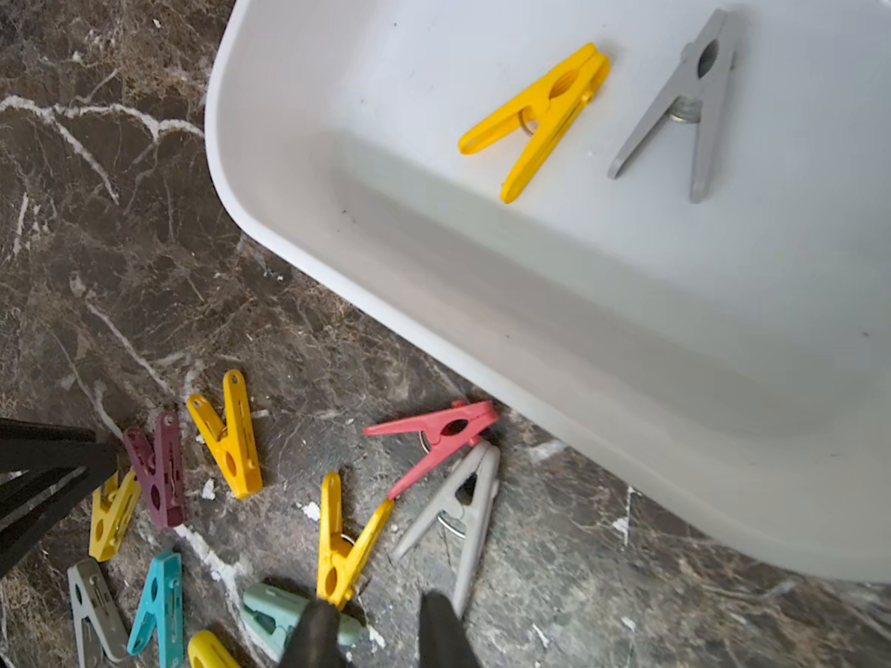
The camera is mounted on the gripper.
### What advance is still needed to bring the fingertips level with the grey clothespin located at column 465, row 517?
3.1 in

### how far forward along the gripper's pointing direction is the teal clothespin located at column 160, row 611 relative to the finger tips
4.3 in

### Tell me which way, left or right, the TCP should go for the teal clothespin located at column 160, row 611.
Left

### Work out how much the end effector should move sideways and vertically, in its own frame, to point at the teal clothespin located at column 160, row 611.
Left: 4.4 in, down: 5.6 in

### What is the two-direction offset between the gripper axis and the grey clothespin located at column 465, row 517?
Right: 1.3 in, down: 2.1 in

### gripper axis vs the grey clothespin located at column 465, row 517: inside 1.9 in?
Nope

